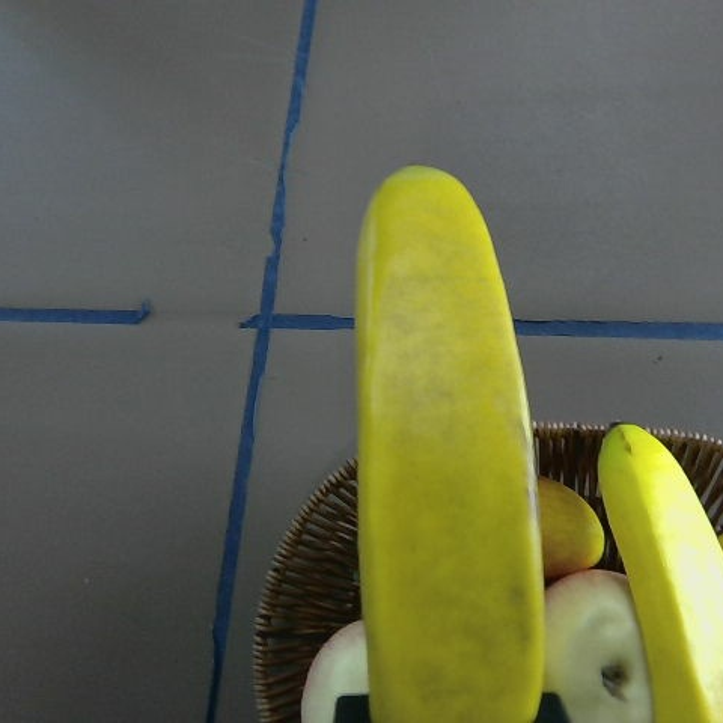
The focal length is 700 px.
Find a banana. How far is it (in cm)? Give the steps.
Location: (451, 565)
Endpoints: (359, 446), (532, 444)
Span in the image = √((532 - 359)² + (446 - 444)²) = 173 px
True span ≈ 3.0 cm
Distance = focal length · true span / span in the image = 700 · 3.0 / 173 = 12.1 cm
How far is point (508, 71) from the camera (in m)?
0.466
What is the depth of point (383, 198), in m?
0.148
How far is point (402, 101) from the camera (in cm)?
47.8
